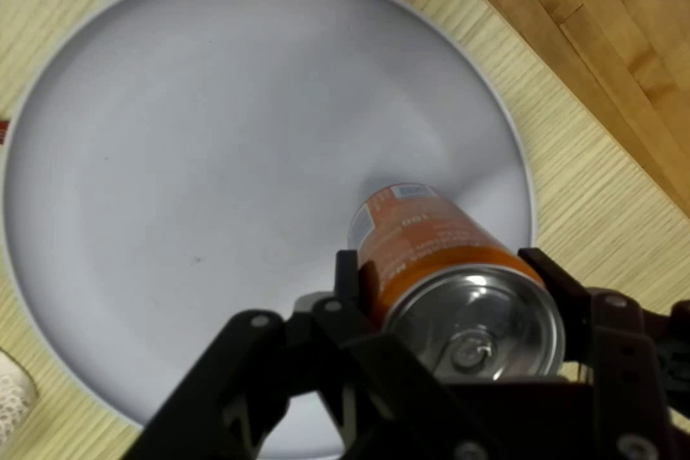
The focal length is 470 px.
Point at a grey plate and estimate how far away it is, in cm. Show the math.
Position in the image: (197, 160)
Edges: (11, 268), (465, 57)
Span in pixels = √((465 − 11)² + (268 − 57)²) = 501 px
Real span ≈ 24.5 cm
Distance = focal length × real span / span in pixels = 470 × 24.5 / 501 = 23.0 cm
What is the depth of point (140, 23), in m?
0.208
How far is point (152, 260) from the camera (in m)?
0.249
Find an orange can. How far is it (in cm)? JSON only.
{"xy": [446, 253], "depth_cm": 13.3}
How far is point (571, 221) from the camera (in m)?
0.253
